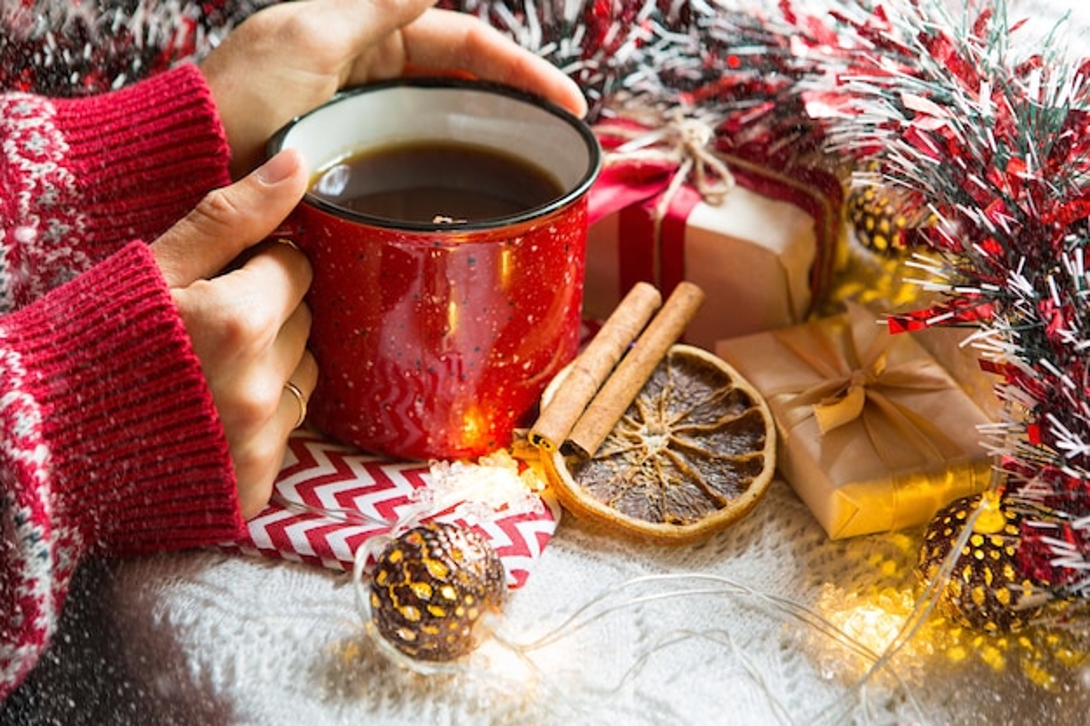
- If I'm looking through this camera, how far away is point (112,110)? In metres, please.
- 0.474 m.
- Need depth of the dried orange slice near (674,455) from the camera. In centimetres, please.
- 46.7 cm.
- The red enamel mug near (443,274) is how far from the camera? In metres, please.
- 0.437 m.
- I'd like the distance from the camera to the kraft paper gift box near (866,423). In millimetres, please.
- 471 mm.
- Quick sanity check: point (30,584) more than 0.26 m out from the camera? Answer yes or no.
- Yes.
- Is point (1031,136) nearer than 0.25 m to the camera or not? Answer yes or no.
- No.
